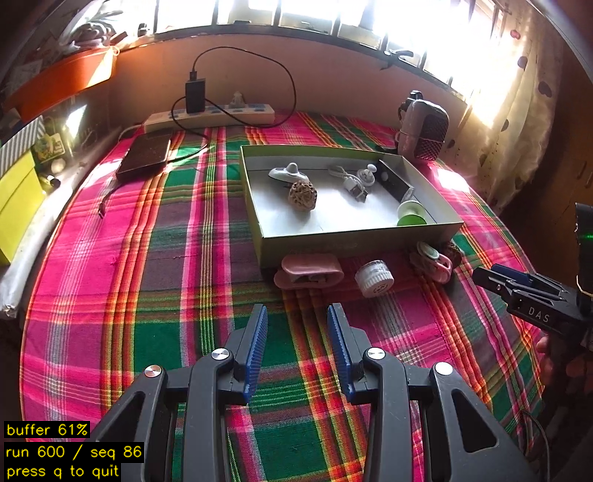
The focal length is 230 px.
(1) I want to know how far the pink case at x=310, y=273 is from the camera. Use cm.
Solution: 15.3 cm
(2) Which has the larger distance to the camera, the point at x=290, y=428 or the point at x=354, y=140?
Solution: the point at x=354, y=140
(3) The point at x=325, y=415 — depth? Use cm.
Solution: 11.4 cm
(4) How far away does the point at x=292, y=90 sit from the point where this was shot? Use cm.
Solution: 44.8 cm
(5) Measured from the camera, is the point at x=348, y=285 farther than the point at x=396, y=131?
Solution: no
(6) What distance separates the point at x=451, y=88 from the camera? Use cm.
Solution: 46.3 cm
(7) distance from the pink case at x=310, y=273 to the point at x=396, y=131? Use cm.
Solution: 61.1 cm
